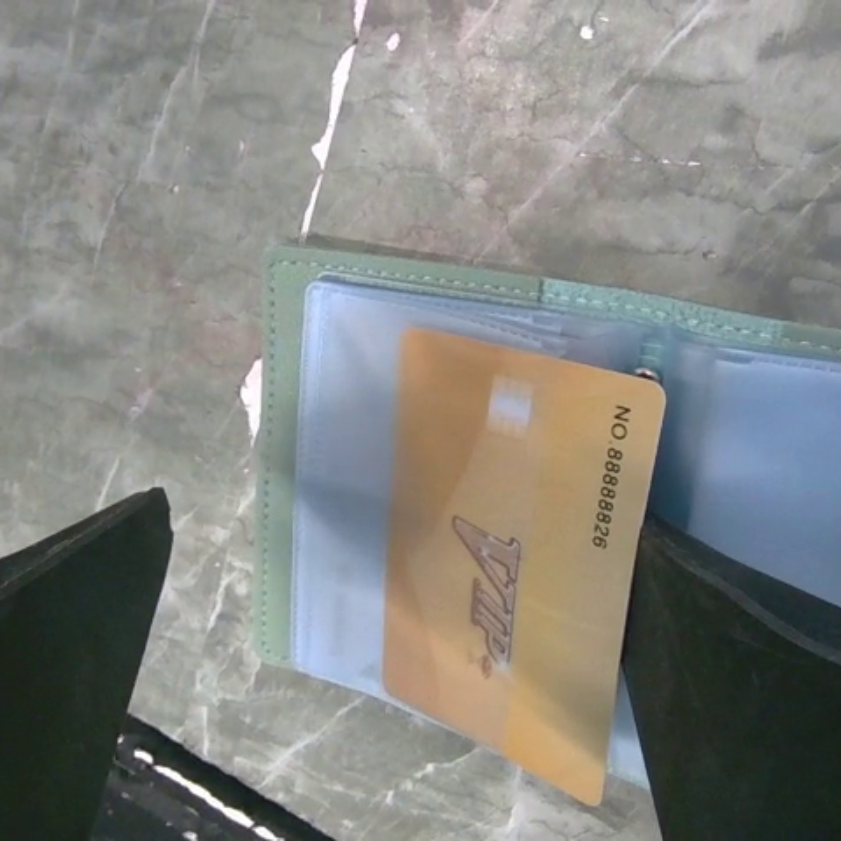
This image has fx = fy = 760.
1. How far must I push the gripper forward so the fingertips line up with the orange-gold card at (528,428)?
0.005 metres
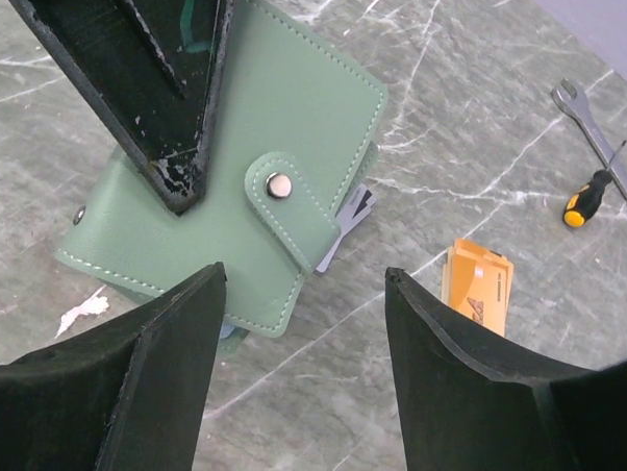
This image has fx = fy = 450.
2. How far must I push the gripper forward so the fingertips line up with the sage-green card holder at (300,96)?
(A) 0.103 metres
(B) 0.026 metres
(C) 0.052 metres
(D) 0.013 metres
C
